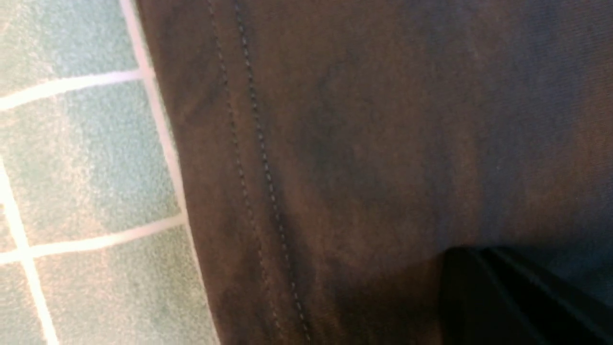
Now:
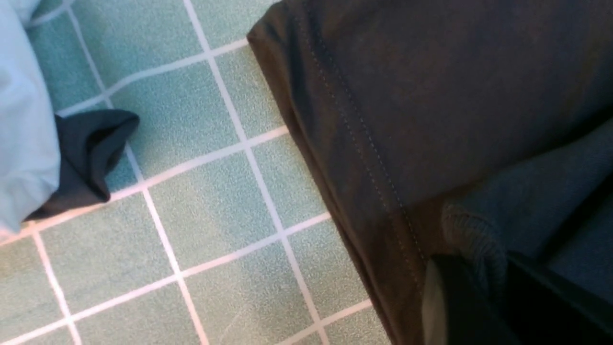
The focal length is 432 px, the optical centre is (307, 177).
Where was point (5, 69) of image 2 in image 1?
out of view
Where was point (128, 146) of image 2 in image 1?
out of view
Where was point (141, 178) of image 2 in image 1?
out of view
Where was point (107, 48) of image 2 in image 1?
out of view
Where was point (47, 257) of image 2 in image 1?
out of view
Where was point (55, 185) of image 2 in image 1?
out of view
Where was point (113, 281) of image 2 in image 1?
out of view
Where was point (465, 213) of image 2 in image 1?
moved
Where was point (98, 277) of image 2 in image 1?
out of view
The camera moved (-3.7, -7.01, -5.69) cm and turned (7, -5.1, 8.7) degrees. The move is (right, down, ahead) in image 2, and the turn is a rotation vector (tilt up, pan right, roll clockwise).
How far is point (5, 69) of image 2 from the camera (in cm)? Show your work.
In image 1: out of view, so can't triangulate
Depth ≈ 14.1 cm
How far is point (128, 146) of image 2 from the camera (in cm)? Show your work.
In image 1: out of view, so can't triangulate
Depth ≈ 17.0 cm
